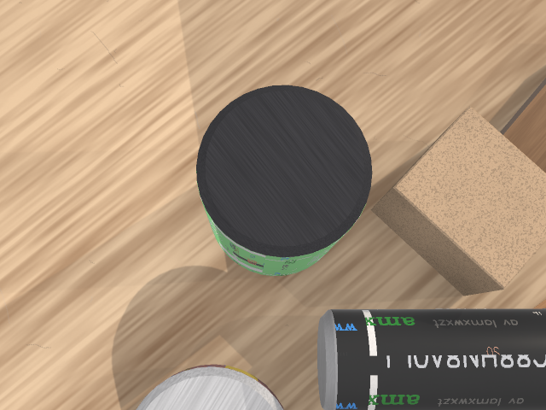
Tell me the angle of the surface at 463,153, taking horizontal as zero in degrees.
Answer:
0 degrees
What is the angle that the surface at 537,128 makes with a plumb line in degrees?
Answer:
90 degrees
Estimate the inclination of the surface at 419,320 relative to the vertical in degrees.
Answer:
39 degrees
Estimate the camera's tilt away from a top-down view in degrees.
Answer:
10 degrees
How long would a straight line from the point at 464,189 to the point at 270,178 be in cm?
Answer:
10 centimetres
